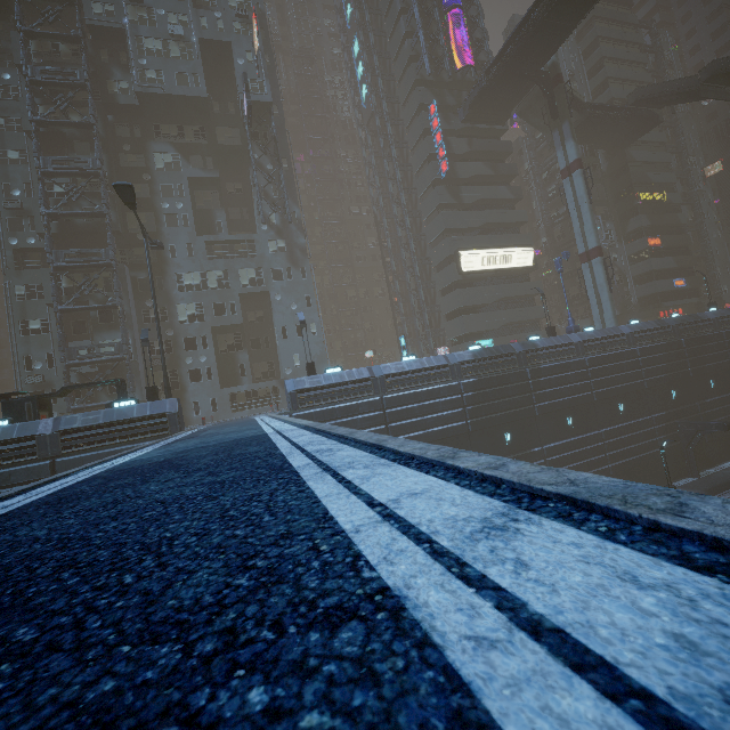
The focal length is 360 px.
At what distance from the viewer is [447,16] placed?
45.4m

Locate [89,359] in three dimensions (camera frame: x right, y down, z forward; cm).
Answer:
(-2210, -41, 2928)

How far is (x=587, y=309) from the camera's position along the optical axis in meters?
51.8

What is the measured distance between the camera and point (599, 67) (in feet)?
166

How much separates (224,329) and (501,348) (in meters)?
26.1

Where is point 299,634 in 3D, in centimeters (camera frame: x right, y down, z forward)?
(-17, 69, 93)

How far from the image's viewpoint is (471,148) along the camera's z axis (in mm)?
43406

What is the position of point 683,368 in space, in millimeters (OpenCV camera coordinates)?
(29096, 364, 33312)

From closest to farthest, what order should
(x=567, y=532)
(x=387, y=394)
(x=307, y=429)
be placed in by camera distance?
(x=567, y=532), (x=307, y=429), (x=387, y=394)

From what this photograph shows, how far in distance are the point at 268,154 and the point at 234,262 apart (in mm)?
12621

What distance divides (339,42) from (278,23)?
11541 millimetres

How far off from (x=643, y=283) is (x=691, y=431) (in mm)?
26855

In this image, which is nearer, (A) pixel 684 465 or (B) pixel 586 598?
(B) pixel 586 598

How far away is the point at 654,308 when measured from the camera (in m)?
48.2

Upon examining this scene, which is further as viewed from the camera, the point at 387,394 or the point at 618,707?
the point at 387,394

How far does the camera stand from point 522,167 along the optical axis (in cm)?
5759

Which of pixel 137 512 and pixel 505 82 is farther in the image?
pixel 505 82

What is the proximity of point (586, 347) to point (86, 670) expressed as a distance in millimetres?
35825

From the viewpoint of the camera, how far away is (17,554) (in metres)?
2.11

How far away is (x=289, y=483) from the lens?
2691 mm

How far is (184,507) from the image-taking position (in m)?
2.54

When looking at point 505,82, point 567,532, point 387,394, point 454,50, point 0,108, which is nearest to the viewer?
point 567,532

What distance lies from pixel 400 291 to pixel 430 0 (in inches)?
1365
